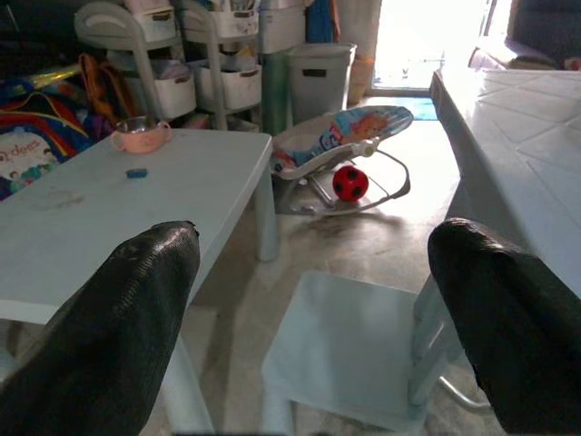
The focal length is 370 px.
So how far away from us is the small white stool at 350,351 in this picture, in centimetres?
64.2 cm.

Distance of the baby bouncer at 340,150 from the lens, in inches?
52.9 in.

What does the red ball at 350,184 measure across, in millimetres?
142 mm.

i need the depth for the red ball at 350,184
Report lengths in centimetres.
143.2 cm.

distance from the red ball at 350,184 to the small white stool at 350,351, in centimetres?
87.7 cm.

